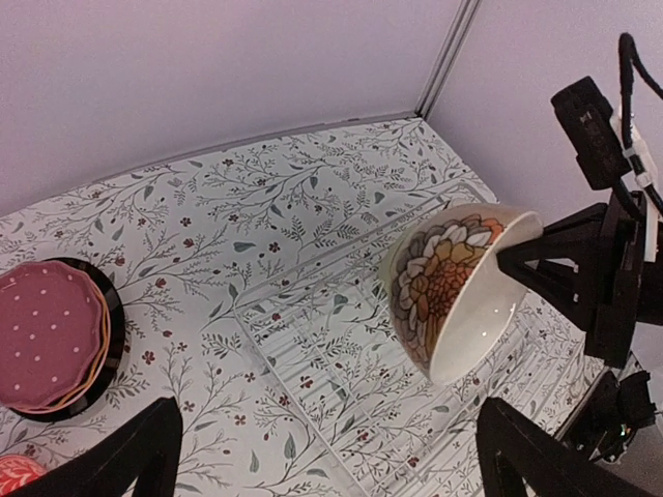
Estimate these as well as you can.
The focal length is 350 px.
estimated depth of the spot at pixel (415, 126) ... 78.8 centimetres
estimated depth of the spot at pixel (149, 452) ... 7.3 centimetres
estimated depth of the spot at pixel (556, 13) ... 47.9 centimetres
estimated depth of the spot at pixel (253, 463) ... 33.9 centimetres
